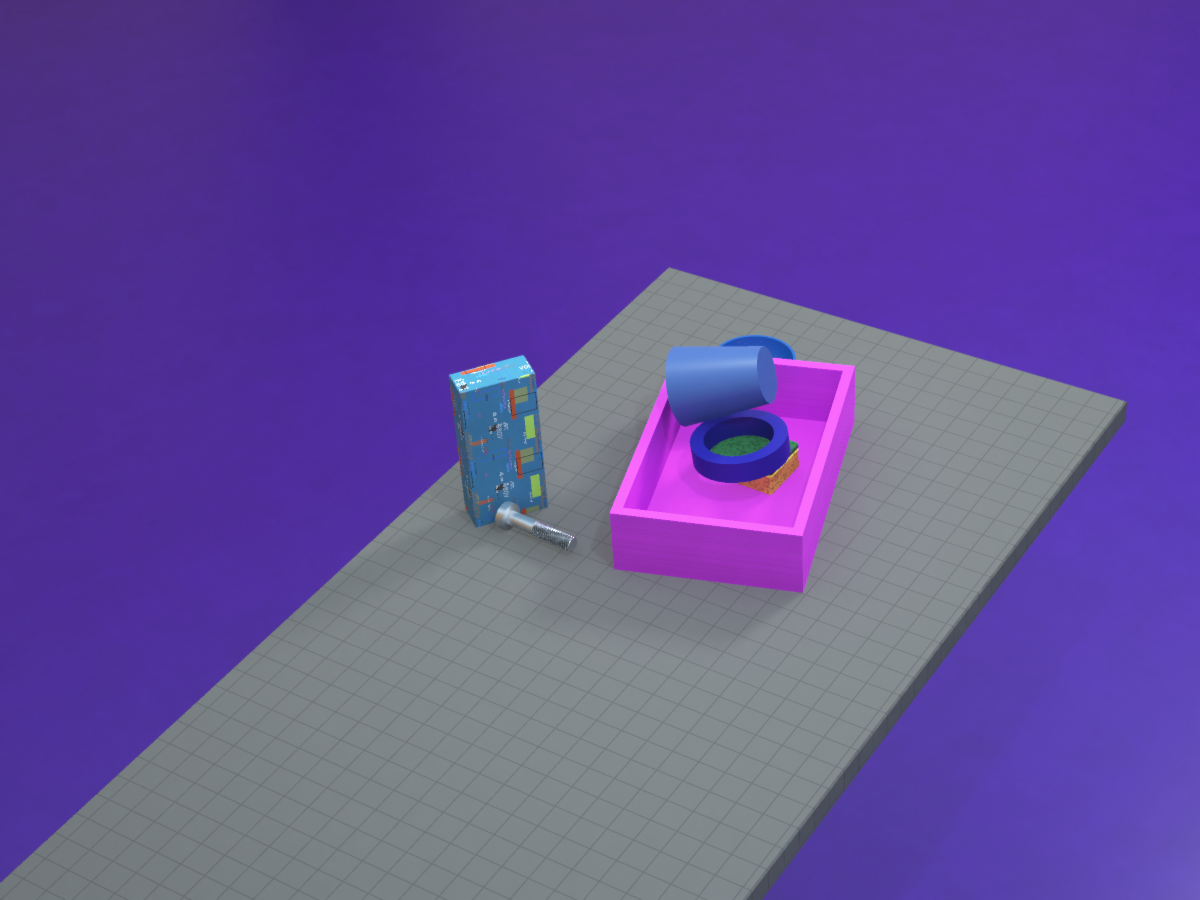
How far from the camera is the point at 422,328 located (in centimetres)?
396.2

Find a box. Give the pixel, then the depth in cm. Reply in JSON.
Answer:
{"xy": [499, 438], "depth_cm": 246.4}

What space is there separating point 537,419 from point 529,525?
0.11 meters

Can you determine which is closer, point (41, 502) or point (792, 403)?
point (792, 403)

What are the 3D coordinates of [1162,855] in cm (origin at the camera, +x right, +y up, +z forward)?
(69.8, -50.3, 292.0)

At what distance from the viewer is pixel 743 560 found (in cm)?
239.7

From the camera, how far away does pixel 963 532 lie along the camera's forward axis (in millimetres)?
2463

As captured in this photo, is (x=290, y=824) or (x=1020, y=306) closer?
(x=290, y=824)

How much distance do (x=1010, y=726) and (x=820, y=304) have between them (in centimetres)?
104.3

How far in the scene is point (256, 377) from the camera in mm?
3876

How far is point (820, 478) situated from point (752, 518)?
103 mm

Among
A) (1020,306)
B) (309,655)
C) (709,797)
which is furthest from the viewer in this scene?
(1020,306)

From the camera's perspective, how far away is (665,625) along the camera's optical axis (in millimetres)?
2375

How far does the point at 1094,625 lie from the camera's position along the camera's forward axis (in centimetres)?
326.5

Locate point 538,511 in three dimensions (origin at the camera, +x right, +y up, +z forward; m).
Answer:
(-0.066, -0.066, 2.536)

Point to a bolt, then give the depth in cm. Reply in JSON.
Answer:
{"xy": [531, 526], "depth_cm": 248.3}

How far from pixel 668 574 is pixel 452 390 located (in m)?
0.29

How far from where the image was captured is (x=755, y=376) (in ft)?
8.13

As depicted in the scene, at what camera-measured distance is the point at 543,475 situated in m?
2.51
